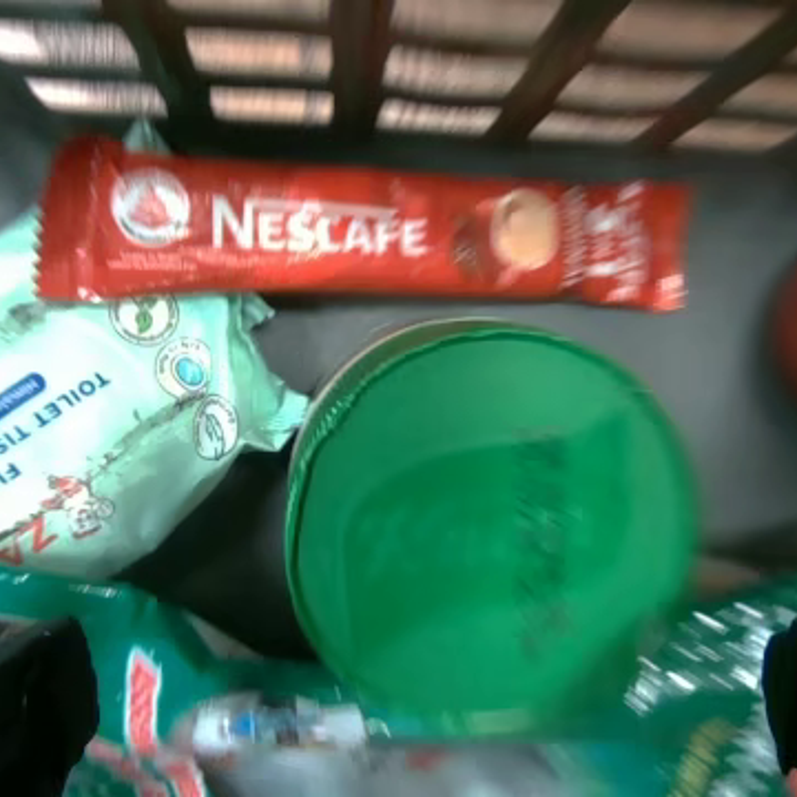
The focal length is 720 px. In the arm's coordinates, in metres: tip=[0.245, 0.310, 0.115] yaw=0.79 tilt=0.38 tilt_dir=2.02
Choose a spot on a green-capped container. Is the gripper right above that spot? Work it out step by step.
Green-capped container: pixel (492, 501)
Where the gripper would land: (422, 606)
Error right in the image ≈ 0.010 m
Error up in the image ≈ 0.017 m
Image right, in the arm's axes = (cos(yaw), sin(yaw)) = (cos(0.79), sin(0.79)) = (0.704, 0.710)
Image up, in the arm's axes = (-sin(yaw), cos(yaw)) = (-0.710, 0.704)
Move = error right × image right + error up × image up = 0.010 × (0.704, 0.710) + 0.017 × (-0.710, 0.704) = (-0.005, 0.019) m
Target = tip + move = (0.245, 0.310) + (-0.005, 0.019) = (0.240, 0.329) m
Length of the move = √((-0.005)² + 0.019²) = 0.01965 m
Lined up (within 0.02 m)? 0.01965 < 0.02, so yes
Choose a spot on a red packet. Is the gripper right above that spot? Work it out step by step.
Red packet: pixel (162, 224)
Where the gripper would land: (422, 606)
Error right in the image ≈ -0.049 m
Error up in the image ≈ 0.063 m
Image right, in the arm's axes = (cos(yaw), sin(yaw)) = (cos(0.79), sin(0.79)) = (0.704, 0.710)
Image up, in the arm's axes = (-sin(yaw), cos(yaw)) = (-0.710, 0.704)
Move = error right × image right + error up × image up = -0.049 × (0.704, 0.710) + 0.063 × (-0.710, 0.704) = (-0.079, 0.010) m
Target = tip + move = (0.245, 0.310) + (-0.079, 0.010) = (0.166, 0.320) m
Length of the move = √((-0.079)² + 0.010²) = 0.080 m
Lined up (within 0.02 m)? 0.080 ≥ 0.02, so no
